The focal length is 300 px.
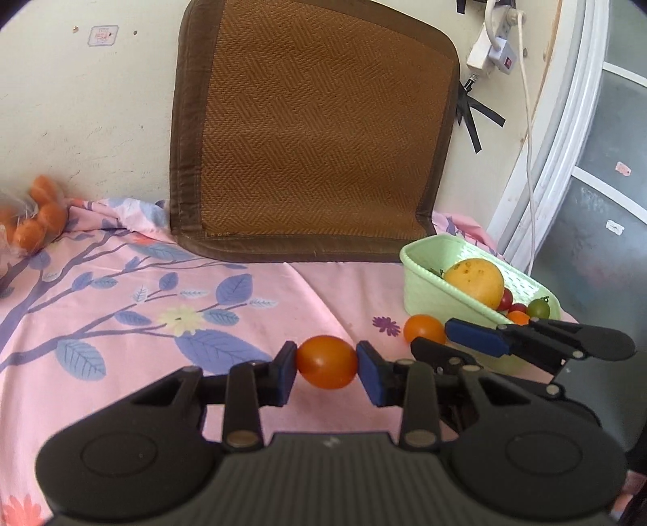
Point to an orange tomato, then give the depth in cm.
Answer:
[326,361], 13.6 cm

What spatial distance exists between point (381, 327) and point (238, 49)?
12.25 inches

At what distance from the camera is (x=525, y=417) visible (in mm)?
59

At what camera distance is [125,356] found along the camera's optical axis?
5.73 inches

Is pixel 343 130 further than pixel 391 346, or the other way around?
pixel 343 130

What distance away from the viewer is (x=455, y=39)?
324 mm

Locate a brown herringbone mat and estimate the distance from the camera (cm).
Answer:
(316,134), 32.7 cm

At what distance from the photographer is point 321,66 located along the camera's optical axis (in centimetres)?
28.2

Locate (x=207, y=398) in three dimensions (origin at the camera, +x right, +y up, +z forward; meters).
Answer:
(-0.041, -0.040, 0.089)

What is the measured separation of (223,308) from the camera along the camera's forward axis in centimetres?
21.2

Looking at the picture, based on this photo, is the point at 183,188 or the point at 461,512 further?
the point at 183,188

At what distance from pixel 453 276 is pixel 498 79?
1.409ft

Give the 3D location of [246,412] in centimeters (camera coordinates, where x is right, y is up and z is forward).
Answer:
(-2.2, -3.4, 7.0)

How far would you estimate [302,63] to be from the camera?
0.896 ft

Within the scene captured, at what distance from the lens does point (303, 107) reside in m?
0.305

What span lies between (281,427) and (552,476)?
133 mm

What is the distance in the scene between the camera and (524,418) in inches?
2.30

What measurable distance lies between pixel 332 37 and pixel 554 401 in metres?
0.381

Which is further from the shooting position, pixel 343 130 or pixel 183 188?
pixel 343 130

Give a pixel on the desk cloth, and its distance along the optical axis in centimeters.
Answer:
(121, 323), 16.5 centimeters
